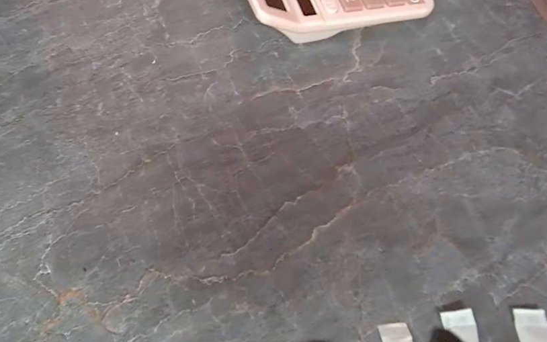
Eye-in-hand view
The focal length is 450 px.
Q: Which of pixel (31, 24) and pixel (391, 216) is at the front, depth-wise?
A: Pixel (391, 216) is nearer.
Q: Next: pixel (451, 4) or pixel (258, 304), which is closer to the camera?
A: Pretty sure it's pixel (258, 304).
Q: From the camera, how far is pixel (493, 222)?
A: It's 29.5 centimetres away.
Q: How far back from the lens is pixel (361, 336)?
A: Somewhere near 26.2 centimetres.
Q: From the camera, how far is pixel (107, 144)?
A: I'd estimate 29.7 centimetres.
